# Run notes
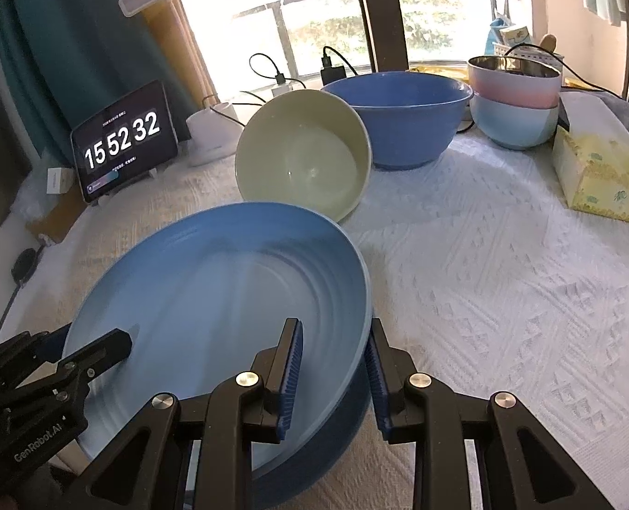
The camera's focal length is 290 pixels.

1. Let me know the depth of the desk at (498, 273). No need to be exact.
approximately 170 mm
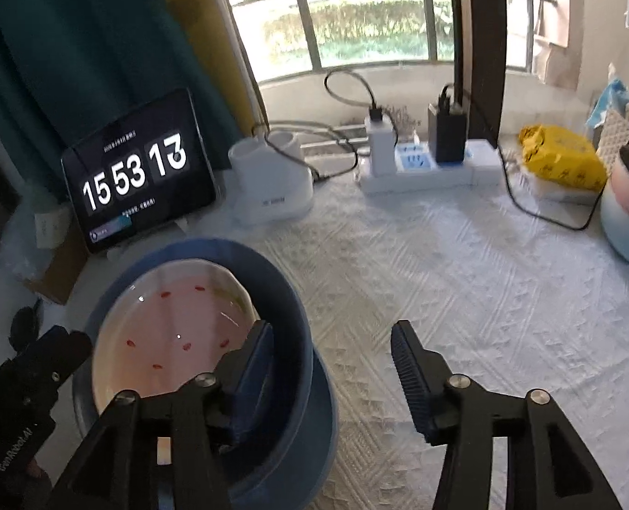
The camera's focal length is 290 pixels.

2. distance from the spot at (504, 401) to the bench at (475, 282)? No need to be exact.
approximately 183 mm
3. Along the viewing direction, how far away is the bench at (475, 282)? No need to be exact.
approximately 226 mm
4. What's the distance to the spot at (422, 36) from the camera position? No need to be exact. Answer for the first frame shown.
approximately 1405 mm
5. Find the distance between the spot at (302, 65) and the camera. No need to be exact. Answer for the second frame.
approximately 1519 mm
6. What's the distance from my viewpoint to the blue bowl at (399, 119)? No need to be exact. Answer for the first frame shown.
approximately 205 mm
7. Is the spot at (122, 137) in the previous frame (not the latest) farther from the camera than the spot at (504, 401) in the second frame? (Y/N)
Y
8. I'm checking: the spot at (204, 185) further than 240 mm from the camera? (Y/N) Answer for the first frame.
Y
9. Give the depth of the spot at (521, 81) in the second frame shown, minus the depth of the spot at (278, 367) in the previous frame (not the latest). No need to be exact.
1130 mm
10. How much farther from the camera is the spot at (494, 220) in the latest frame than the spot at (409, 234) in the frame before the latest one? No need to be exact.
46 mm
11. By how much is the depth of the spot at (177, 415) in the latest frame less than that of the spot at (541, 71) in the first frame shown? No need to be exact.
137 mm
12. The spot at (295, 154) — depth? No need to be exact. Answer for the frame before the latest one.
approximately 262 mm
